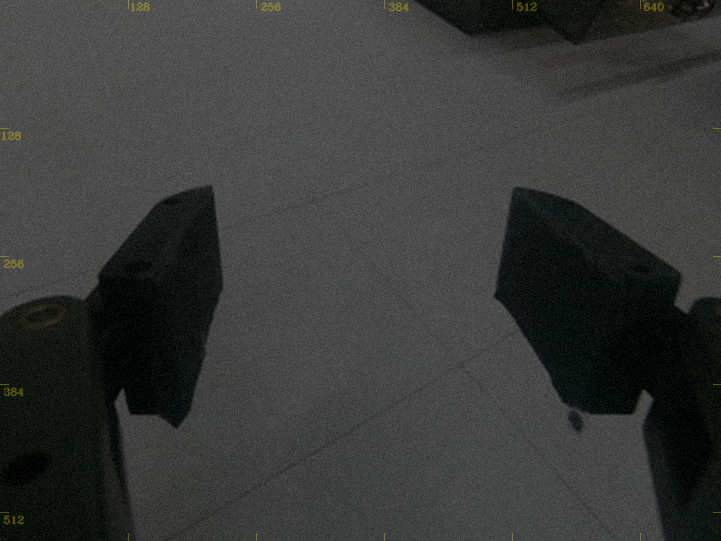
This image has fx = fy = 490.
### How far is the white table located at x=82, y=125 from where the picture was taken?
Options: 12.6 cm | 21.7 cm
21.7 cm

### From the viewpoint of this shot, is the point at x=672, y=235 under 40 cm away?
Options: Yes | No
Yes

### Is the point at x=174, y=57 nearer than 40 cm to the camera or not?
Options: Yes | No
Yes

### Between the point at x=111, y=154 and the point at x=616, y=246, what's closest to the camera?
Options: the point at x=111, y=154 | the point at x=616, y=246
the point at x=616, y=246

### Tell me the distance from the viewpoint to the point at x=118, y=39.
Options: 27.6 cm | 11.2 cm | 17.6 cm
27.6 cm

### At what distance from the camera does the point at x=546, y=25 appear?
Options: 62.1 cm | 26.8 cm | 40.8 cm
40.8 cm

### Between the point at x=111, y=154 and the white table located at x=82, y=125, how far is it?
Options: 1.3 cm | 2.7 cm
2.7 cm

